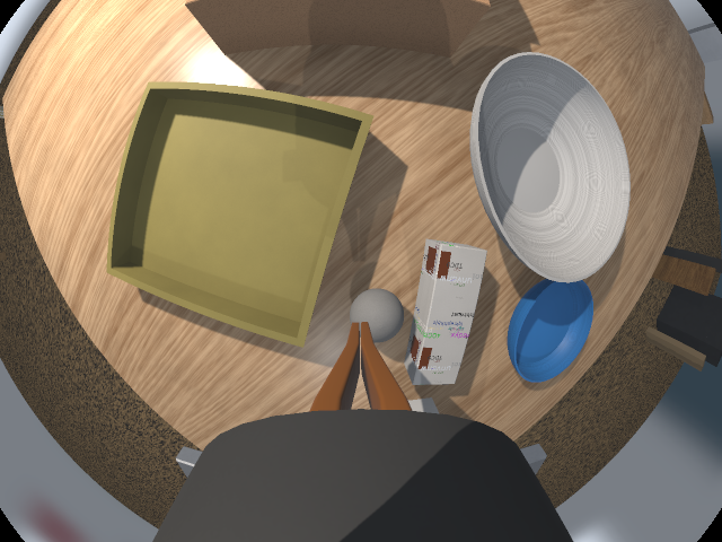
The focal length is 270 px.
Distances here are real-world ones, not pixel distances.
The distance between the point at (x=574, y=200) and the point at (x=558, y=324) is 5.1in.
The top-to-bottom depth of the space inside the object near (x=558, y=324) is 1.0in.
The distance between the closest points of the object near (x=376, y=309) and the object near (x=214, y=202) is 1.0in.
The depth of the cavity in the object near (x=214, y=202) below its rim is 1.1in.
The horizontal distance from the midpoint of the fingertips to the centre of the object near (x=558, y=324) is 7.6in.
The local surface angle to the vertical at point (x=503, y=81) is 36°.
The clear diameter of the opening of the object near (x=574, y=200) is 6.8in.
